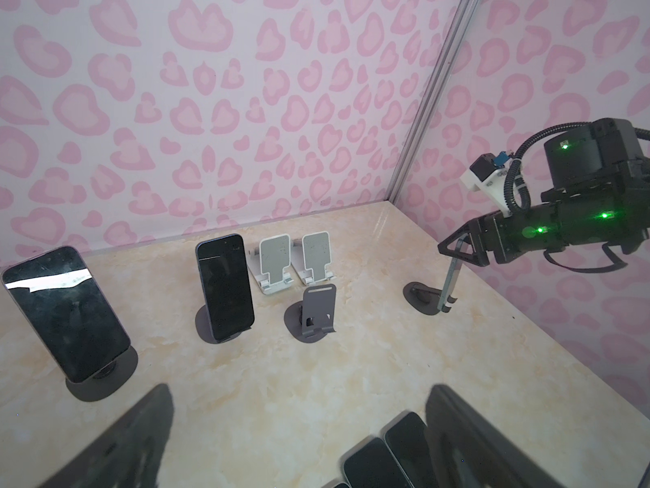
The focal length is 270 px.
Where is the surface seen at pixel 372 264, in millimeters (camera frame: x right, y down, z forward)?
(110, 46, 672)

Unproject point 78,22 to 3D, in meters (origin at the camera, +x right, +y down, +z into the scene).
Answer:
(-0.345, -0.290, 0.350)

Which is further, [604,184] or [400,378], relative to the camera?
[400,378]

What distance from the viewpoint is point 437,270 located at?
0.71 meters

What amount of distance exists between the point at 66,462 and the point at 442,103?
99.1 cm

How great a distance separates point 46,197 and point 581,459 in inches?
37.40

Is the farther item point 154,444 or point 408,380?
point 408,380

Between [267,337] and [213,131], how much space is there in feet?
1.28

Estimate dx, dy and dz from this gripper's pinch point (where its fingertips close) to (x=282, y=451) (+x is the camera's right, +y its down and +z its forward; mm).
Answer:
(-47, 202, 259)

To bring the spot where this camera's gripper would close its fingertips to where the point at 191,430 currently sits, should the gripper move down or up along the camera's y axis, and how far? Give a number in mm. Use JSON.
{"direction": "down", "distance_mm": 176}

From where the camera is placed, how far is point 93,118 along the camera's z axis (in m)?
0.41

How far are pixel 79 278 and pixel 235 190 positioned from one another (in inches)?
14.63

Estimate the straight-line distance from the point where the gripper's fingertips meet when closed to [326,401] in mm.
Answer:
362

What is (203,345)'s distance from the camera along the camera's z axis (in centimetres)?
42.4

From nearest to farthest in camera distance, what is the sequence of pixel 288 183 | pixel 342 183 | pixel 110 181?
pixel 110 181
pixel 288 183
pixel 342 183

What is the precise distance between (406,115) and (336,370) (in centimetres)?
66.7

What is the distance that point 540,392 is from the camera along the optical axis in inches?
20.50

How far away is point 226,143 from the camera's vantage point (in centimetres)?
55.9

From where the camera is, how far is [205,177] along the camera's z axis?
0.57 metres

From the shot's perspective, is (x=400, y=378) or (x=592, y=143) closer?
(x=592, y=143)

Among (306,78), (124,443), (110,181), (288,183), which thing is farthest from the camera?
(288,183)

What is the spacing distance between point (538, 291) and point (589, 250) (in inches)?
5.09

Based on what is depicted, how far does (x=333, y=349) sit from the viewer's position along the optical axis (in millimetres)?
480

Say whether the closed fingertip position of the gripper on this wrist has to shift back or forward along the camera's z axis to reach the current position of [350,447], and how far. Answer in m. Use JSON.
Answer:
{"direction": "forward", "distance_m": 0.284}

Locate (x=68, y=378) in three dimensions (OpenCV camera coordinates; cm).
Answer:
(-30.1, 14.7, 29.2)

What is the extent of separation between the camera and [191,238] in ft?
1.95

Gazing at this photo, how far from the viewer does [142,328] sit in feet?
1.37
